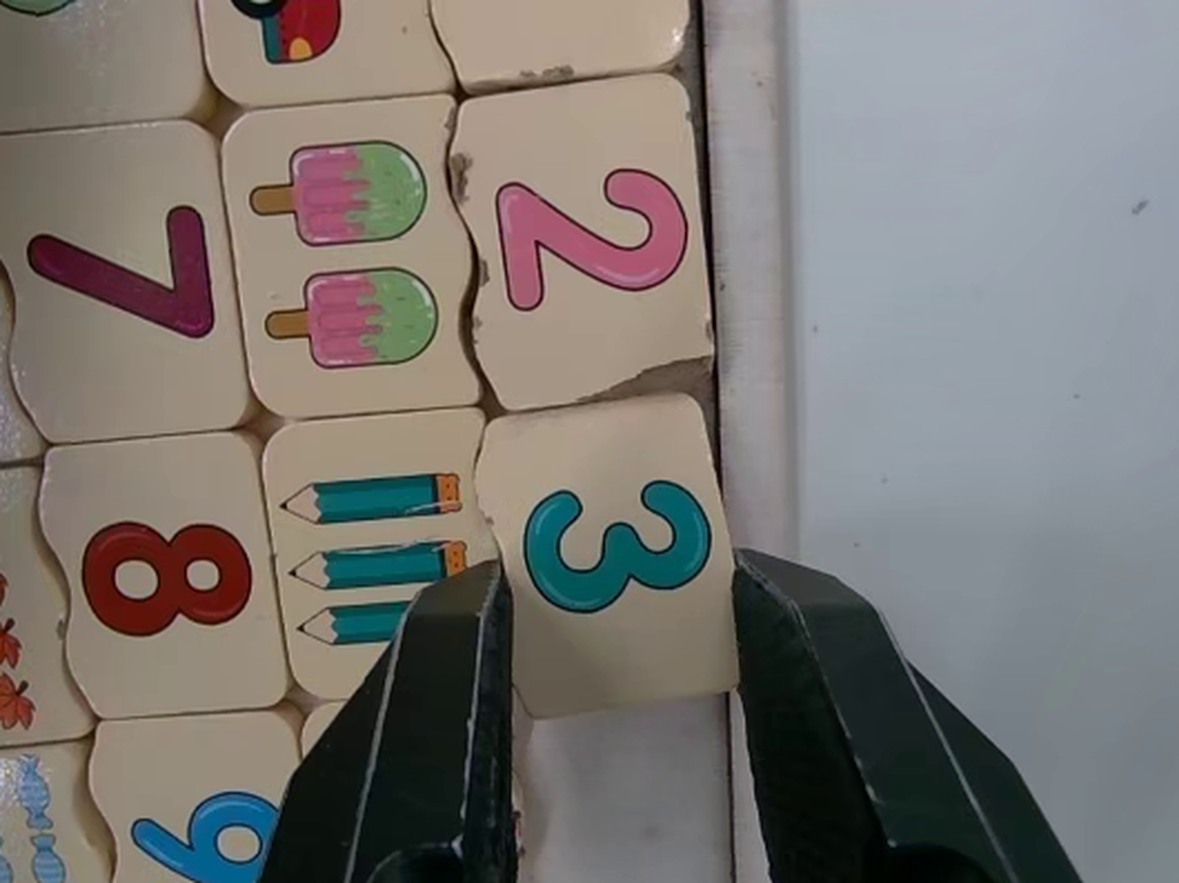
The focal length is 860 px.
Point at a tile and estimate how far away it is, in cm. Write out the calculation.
Location: (575, 176)
Endpoints: (565, 88), (603, 392)
Span in the image = √((603 − 565)² + (392 − 88)²) = 306 px
Physical span ≈ 3.4 cm
Distance from the camera = focal length × physical span ÷ span in the image = 860 × 3.4 ÷ 306 = 9.6 cm
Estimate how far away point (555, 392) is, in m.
0.102
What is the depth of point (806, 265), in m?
0.101
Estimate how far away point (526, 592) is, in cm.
10.0
